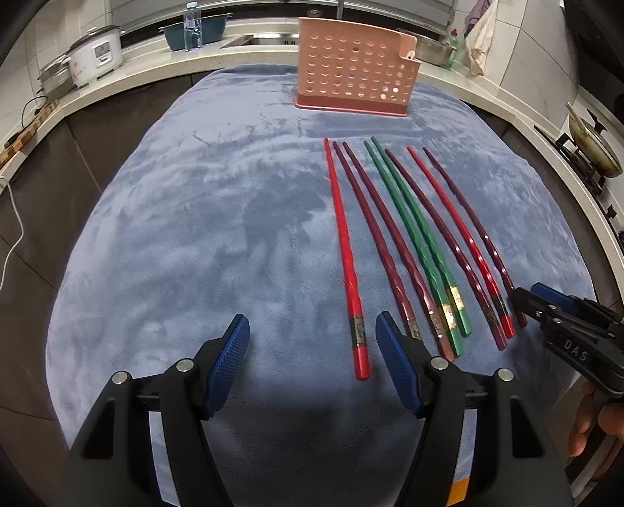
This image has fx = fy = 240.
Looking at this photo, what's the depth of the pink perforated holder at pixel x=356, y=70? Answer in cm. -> 26.7 centimeters
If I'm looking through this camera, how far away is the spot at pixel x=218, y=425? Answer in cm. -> 10.4 centimeters
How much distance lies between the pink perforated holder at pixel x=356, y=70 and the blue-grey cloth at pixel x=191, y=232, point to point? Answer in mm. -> 302 millimeters
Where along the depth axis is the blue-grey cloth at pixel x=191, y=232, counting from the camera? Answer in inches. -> 6.7 inches
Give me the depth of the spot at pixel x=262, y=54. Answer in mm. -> 417 millimeters
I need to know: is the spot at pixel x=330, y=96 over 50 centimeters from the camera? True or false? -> false
